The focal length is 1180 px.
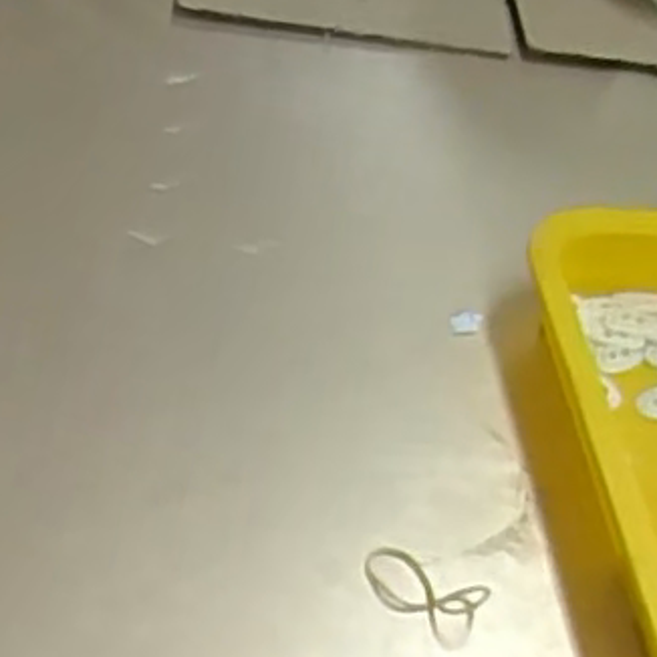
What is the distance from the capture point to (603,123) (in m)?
0.672

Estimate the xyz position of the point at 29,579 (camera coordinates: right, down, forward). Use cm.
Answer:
(-11.0, 9.2, 43.0)

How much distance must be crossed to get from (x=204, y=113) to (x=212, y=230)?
0.087m

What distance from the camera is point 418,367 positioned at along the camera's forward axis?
533 mm

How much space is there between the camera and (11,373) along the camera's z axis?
0.506 m

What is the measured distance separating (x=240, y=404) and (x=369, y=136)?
199 mm

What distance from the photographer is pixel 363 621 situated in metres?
0.440

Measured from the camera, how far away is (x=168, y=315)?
0.539m

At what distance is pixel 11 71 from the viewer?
0.652m

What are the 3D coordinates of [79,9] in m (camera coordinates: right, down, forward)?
(-0.144, -0.185, 0.678)

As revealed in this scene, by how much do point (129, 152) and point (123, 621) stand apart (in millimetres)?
269

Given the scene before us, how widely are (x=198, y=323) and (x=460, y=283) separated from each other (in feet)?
0.414

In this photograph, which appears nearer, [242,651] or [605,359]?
[242,651]

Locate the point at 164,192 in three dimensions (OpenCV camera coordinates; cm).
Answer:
(-8.2, -6.8, 58.5)

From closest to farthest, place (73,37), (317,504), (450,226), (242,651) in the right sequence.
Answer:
(242,651) < (317,504) < (450,226) < (73,37)

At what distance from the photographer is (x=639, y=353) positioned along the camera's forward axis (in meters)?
0.553

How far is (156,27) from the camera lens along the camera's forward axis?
69.2 centimetres

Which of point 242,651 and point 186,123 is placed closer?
point 242,651

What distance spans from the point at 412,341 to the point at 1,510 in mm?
199

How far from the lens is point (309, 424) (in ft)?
1.642

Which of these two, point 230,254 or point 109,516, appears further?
point 230,254

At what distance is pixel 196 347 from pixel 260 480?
0.259 feet

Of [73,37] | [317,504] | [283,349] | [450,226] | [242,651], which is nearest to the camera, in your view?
[242,651]
